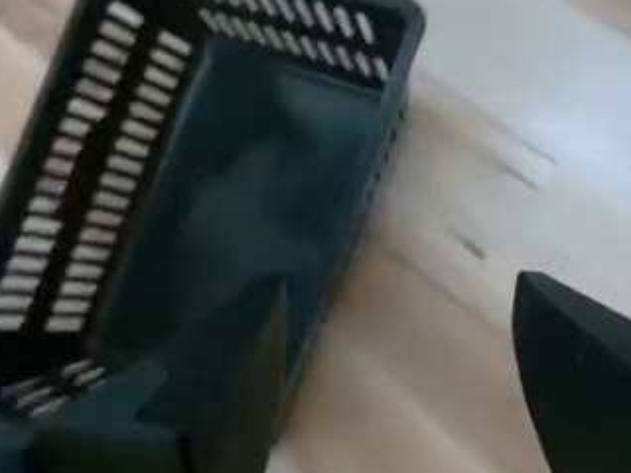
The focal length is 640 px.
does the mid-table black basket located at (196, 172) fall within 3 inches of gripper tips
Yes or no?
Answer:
No.
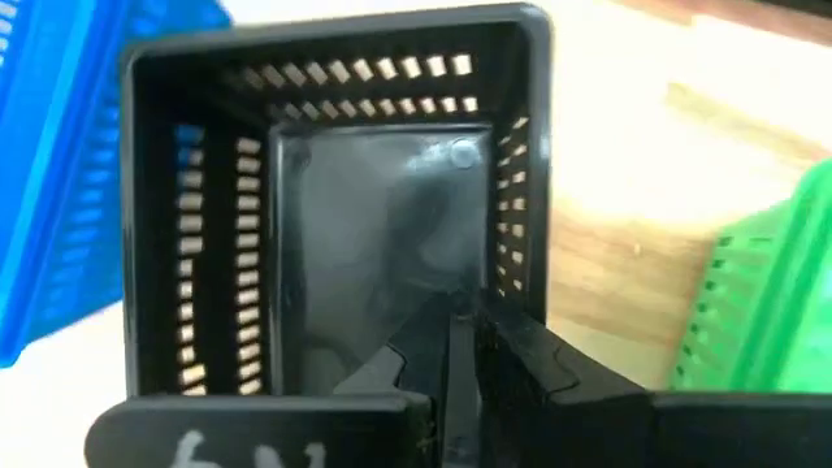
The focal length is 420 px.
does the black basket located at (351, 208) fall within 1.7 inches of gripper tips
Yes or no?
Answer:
No.
